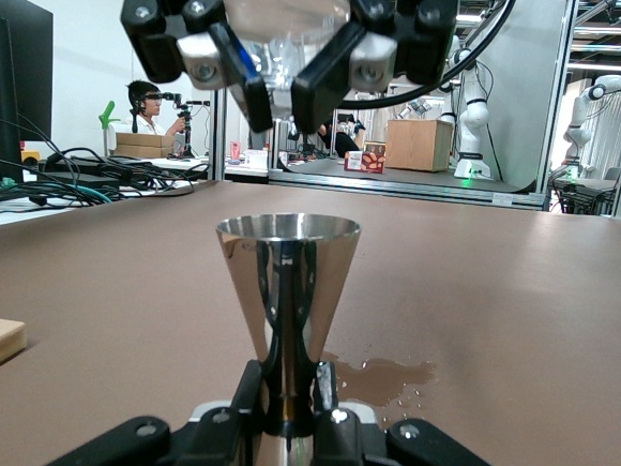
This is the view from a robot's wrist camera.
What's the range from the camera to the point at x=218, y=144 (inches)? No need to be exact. approximately 50 inches
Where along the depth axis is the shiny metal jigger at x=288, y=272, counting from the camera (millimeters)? approximately 106 millimeters
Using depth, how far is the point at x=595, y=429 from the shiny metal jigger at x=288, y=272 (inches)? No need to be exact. approximately 9 inches
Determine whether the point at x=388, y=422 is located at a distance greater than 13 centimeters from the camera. yes
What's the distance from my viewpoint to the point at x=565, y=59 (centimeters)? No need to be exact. approximately 161 centimeters
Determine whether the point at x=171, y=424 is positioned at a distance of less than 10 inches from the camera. yes
